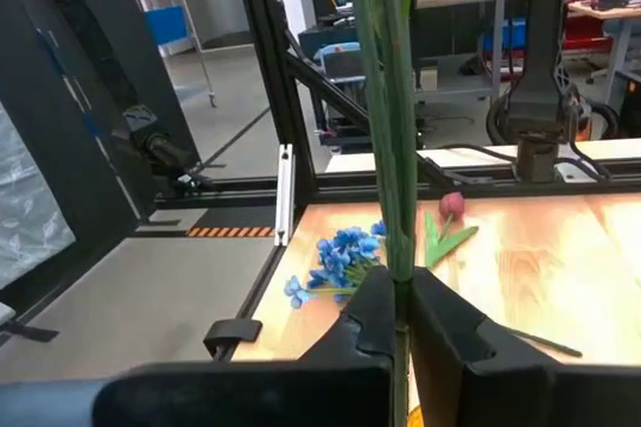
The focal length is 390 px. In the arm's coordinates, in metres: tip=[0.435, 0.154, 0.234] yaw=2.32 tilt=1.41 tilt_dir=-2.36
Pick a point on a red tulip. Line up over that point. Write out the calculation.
Red tulip: at (452, 202)
Going straight down, the gripper lands at: (405, 280)
Offset right in the picture ≈ 0.072 m
Offset up in the picture ≈ 0.384 m
Picture right, in the arm's axes = (cos(yaw), sin(yaw)) = (cos(2.32), sin(2.32)) = (-0.681, 0.732)
Picture up, in the arm's axes = (-sin(yaw), cos(yaw)) = (-0.732, -0.681)
Move = offset right * picture right + offset up * picture up = 0.072 * (-0.681, 0.732) + 0.384 * (-0.732, -0.681) = (-0.330, -0.209) m
Goal = tip + move = (0.435, 0.154) + (-0.330, -0.209) = (0.105, -0.055) m
Distance to move = sqrt((-0.330)^2 + (-0.209)^2) = 0.391 m
Lined up before moving (within 0.02 m)? 0.391 >= 0.02, so no
